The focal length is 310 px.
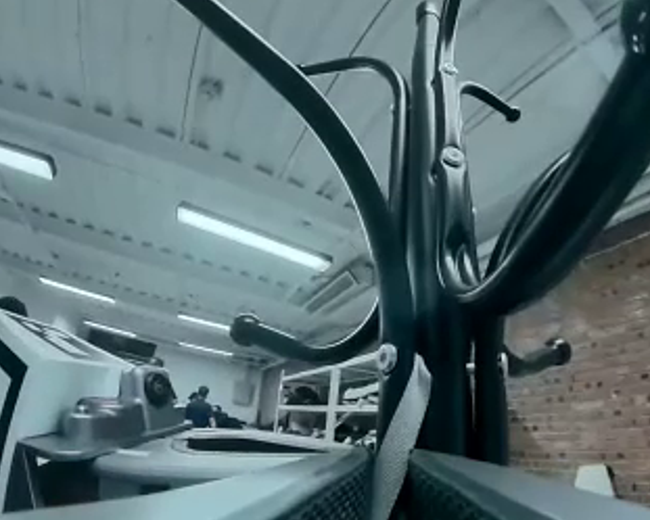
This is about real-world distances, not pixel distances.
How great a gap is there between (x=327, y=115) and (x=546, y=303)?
2.283 metres

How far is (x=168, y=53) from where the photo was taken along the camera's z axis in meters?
1.558

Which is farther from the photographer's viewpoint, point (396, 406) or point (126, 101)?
point (126, 101)

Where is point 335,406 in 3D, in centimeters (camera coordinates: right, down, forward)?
(6.7, 139.4, 283.0)

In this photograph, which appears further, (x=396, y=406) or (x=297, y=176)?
(x=297, y=176)

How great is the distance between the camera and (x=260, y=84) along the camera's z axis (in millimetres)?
1683

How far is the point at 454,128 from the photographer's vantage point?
0.529 ft

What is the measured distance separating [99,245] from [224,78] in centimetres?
294.1

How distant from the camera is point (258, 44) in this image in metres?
0.139

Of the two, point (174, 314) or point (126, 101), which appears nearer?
point (126, 101)

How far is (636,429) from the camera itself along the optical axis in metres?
1.008

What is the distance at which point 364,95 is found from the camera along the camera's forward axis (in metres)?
1.619

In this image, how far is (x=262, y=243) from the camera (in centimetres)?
239.6

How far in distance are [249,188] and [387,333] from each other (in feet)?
7.427

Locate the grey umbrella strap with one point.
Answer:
(377,491)

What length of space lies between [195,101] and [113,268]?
11.163ft

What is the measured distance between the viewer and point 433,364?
10.8 centimetres

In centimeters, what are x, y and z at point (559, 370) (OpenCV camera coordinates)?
(147.2, 69.1, 157.5)
